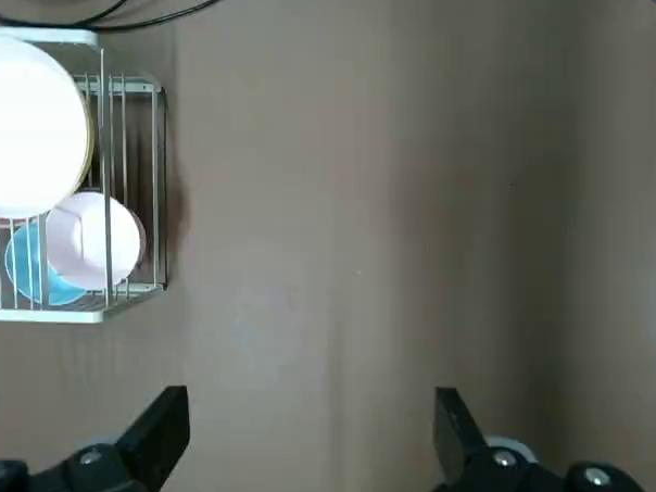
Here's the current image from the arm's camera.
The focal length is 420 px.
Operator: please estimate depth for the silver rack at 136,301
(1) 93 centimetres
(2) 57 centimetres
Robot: 2
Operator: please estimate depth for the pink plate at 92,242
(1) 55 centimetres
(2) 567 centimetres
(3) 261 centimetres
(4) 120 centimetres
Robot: 1
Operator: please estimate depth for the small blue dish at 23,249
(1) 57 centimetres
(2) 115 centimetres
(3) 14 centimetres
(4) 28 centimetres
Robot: 1
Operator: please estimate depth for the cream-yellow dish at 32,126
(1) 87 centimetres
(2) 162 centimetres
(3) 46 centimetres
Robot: 3
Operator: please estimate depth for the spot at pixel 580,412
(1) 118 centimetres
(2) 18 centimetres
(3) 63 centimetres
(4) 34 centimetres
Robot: 3
